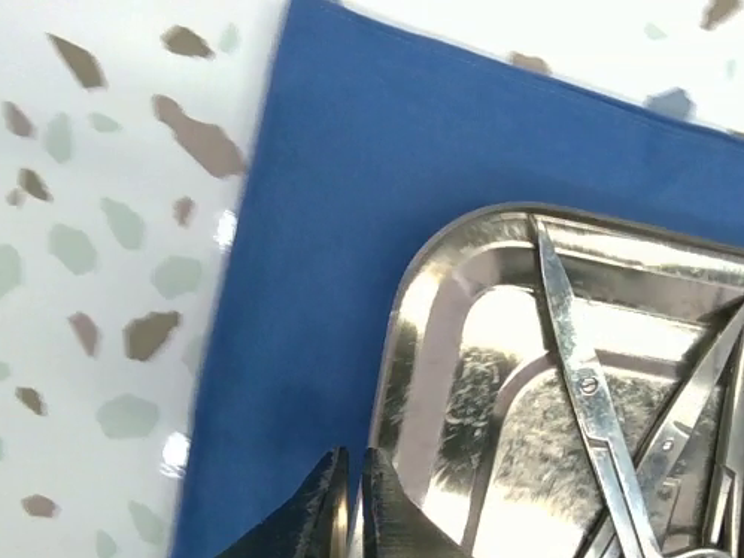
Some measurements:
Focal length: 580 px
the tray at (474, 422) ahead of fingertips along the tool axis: 23 mm.
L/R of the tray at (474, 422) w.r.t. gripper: Right.
